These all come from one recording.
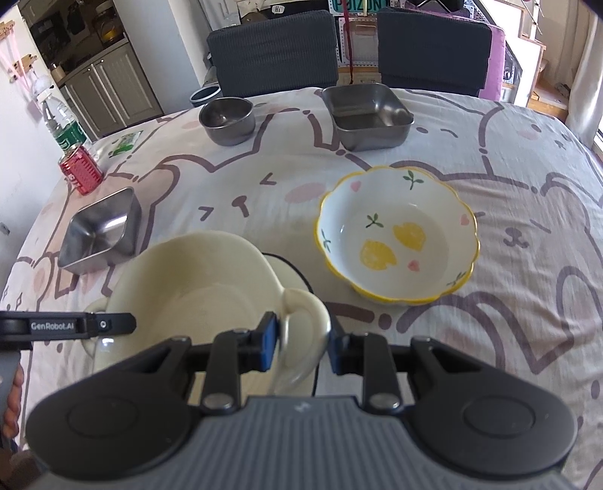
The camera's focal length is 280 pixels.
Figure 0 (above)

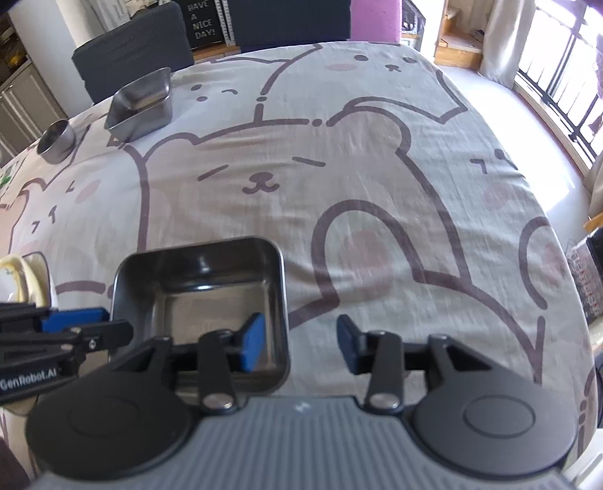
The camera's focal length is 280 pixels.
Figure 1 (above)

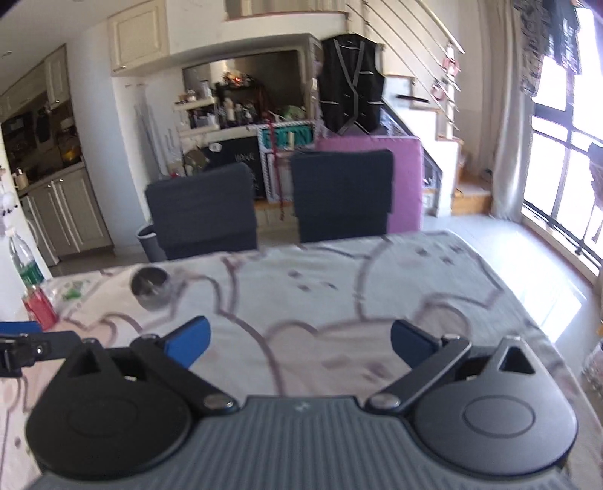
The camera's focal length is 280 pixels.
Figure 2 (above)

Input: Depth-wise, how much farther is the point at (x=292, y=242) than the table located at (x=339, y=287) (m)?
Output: Around 1.519 m
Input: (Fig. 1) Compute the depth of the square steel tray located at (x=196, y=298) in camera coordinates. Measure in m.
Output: Around 0.211 m
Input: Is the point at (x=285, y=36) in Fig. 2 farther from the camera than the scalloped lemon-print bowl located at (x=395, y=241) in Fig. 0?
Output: Yes
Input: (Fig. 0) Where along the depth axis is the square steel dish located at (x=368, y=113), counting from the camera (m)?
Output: Around 0.398 m
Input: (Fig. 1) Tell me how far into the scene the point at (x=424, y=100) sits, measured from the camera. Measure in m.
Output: Around 0.317 m
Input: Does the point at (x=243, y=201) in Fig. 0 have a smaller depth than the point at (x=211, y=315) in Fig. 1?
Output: No
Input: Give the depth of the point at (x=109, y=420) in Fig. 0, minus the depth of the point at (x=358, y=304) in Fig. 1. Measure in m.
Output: -0.168 m
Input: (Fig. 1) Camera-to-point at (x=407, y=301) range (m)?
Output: Around 0.208 m
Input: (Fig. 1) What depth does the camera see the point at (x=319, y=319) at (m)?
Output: Around 0.208 m
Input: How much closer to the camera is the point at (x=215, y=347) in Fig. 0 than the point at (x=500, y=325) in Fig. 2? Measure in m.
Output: 0.291 m
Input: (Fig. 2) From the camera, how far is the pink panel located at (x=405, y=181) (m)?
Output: Around 1.802 m
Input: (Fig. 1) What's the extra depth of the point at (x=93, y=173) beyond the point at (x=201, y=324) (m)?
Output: Around 0.105 m
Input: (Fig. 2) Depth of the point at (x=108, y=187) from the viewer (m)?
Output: Around 1.827 m
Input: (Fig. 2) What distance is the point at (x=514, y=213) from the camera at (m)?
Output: Around 2.089 m
